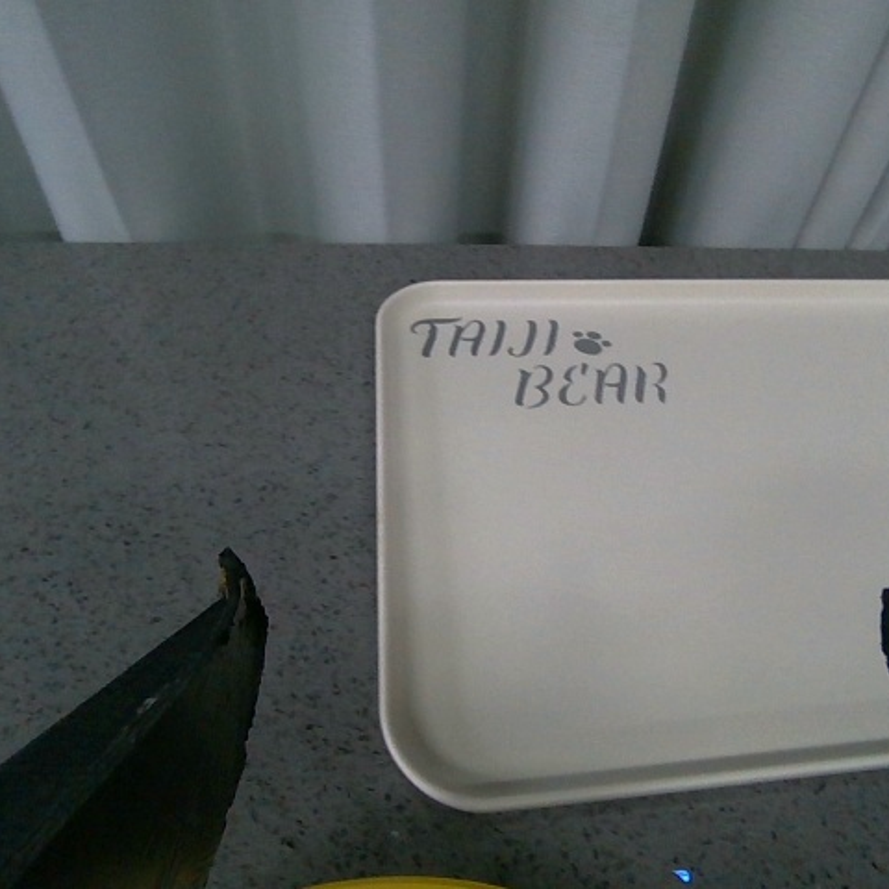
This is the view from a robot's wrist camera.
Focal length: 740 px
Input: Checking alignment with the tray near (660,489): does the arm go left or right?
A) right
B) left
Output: A
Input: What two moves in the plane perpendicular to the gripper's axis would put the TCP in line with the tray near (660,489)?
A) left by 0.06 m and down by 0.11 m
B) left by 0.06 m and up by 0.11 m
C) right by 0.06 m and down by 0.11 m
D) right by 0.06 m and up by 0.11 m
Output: C
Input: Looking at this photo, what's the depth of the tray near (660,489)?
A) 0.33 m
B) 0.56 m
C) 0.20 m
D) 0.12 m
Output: A
